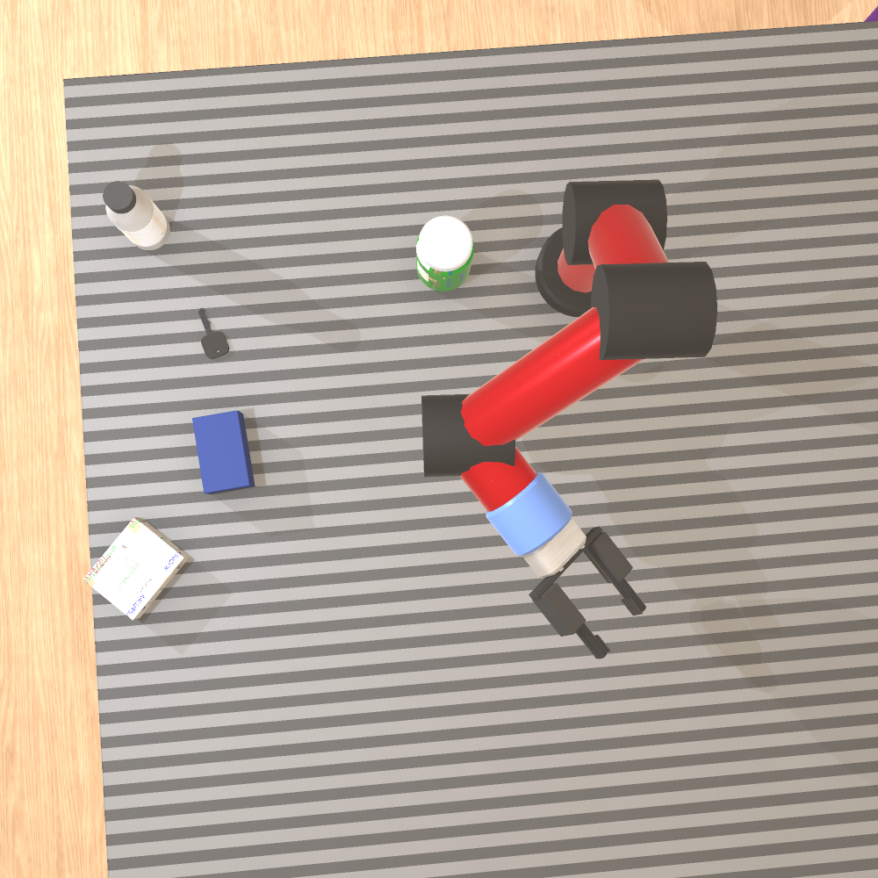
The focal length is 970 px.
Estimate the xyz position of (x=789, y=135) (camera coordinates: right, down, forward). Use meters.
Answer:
(0.407, -0.352, 1.129)

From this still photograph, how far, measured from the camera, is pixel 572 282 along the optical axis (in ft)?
3.44

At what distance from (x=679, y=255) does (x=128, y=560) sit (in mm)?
700

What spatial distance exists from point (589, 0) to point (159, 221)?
3.793ft

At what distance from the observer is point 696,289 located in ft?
2.45

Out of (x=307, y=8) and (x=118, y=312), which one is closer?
(x=118, y=312)

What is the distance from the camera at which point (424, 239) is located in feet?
3.31

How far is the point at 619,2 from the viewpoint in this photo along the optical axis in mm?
1851

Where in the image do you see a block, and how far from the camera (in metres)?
[223,452], 1.045 metres

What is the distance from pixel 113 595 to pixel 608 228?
0.64 meters

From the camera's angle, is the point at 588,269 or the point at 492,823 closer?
the point at 588,269

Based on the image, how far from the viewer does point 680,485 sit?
1.09 meters

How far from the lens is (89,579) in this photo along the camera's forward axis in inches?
40.88

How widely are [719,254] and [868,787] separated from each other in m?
0.61

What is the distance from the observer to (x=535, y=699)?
106.7cm

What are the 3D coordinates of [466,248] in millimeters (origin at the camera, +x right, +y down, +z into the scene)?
(29, -197, 1009)

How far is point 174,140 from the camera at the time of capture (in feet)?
3.64

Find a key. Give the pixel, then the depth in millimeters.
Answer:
(212, 339), 1089 millimeters
